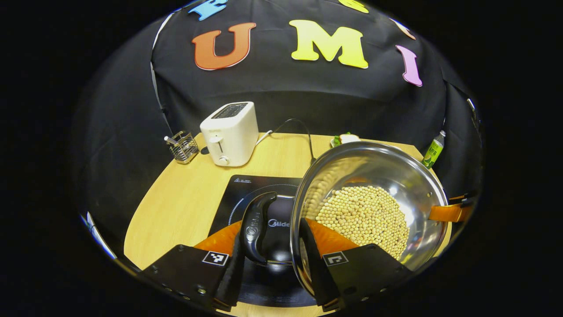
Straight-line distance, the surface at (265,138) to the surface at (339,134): 34.5 cm.
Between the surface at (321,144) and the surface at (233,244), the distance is 46.8 cm.
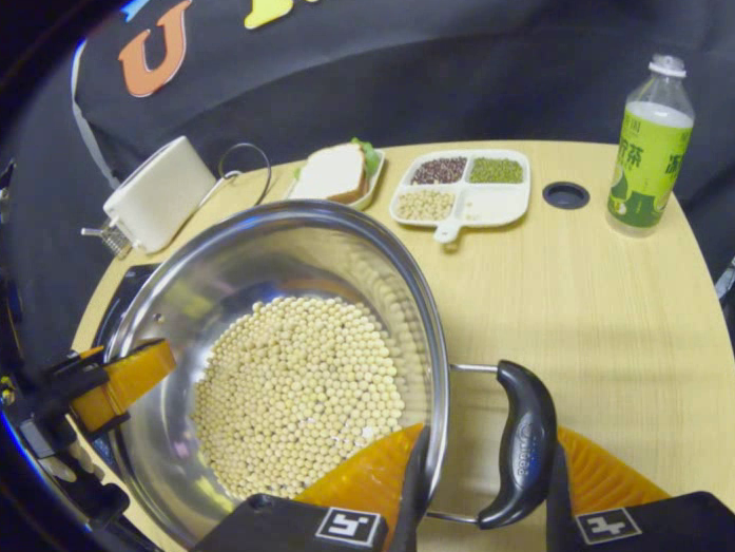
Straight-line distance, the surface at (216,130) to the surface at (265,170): 24.3 cm.
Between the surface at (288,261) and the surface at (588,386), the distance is 25.2 cm.
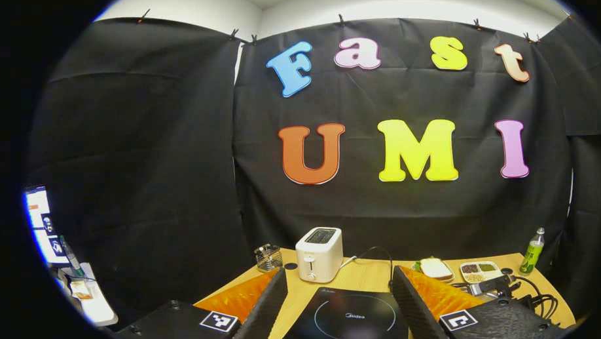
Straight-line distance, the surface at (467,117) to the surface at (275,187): 92.2 cm.
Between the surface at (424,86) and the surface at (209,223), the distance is 116.2 cm.
